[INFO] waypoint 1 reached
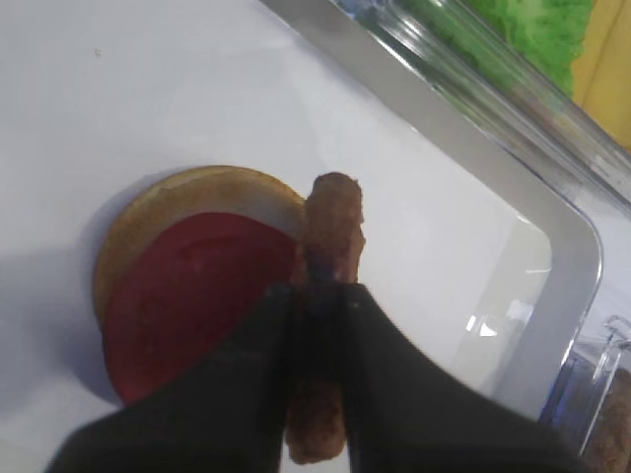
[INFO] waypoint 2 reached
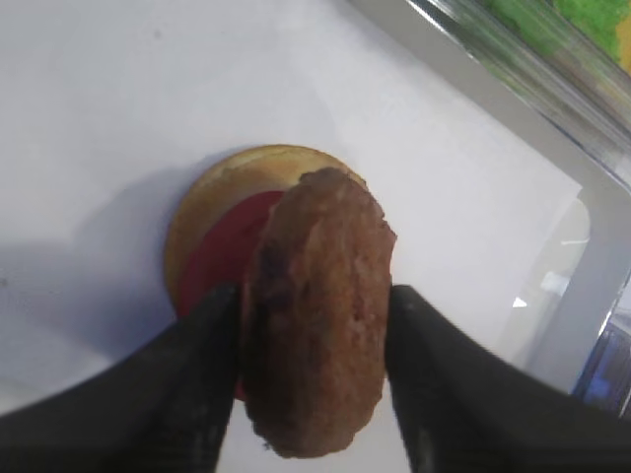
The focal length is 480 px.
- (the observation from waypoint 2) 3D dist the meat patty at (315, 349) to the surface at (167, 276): 96 mm
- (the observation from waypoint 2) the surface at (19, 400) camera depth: 182 mm
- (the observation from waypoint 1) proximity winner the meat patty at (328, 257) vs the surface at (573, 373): The meat patty at (328, 257)
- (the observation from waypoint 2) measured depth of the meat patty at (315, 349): 103 mm
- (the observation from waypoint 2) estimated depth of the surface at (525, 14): 179 mm
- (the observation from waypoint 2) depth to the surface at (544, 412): 63 mm
